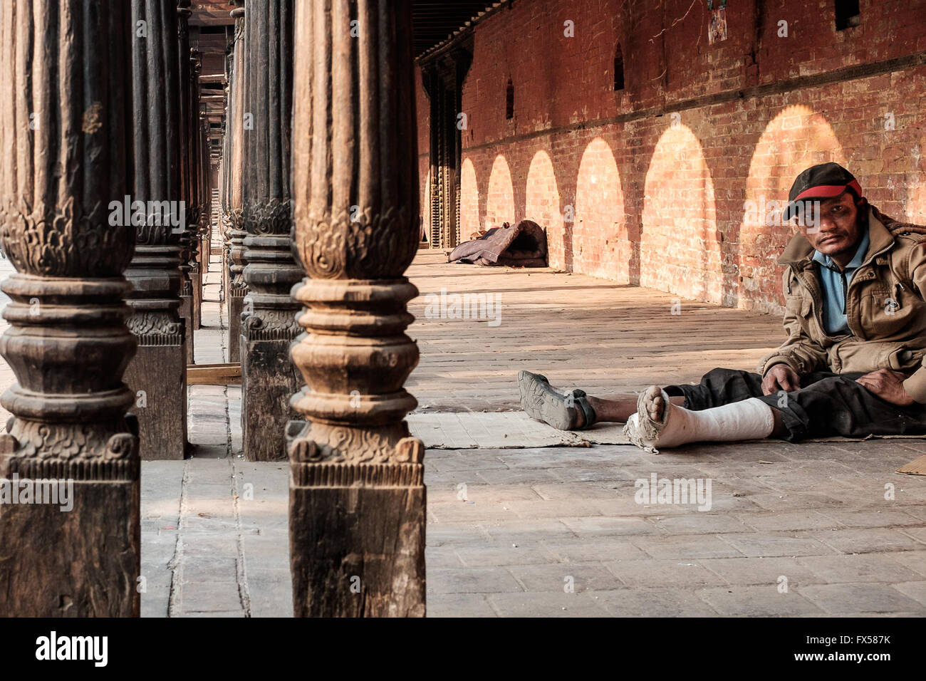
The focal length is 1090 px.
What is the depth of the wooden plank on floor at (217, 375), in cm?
610.5
